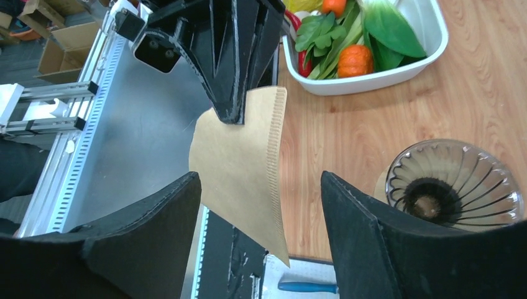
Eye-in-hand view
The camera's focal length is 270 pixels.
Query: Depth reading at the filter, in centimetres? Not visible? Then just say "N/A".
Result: Roughly 15.7 centimetres from the viewpoint.
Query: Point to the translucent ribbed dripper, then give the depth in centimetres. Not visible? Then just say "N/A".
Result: column 453, row 180, 28.6 centimetres
